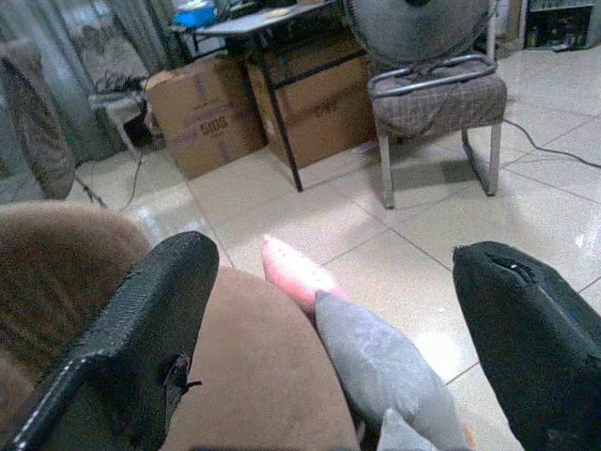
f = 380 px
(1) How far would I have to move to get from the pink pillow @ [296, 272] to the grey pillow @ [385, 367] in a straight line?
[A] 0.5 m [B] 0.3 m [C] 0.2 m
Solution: [B] 0.3 m
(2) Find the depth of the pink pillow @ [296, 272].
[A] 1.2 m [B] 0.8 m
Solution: [B] 0.8 m
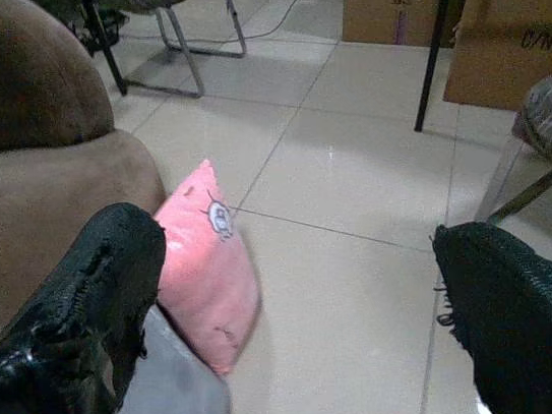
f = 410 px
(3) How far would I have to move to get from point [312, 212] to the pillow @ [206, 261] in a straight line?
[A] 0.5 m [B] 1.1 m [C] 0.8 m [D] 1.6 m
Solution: [A] 0.5 m
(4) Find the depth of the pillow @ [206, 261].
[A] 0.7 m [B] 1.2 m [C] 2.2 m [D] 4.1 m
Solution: [A] 0.7 m
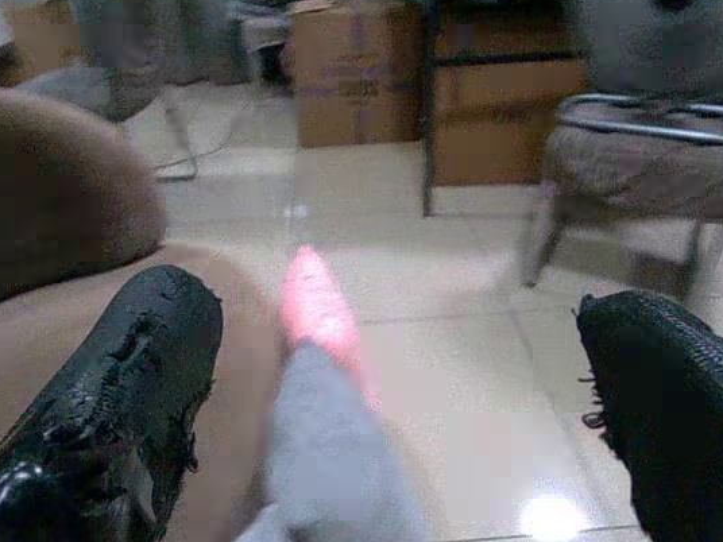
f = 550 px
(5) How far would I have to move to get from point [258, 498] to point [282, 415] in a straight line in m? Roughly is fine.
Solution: 0.1 m
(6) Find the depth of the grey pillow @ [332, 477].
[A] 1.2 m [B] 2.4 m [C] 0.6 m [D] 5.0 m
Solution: [C] 0.6 m
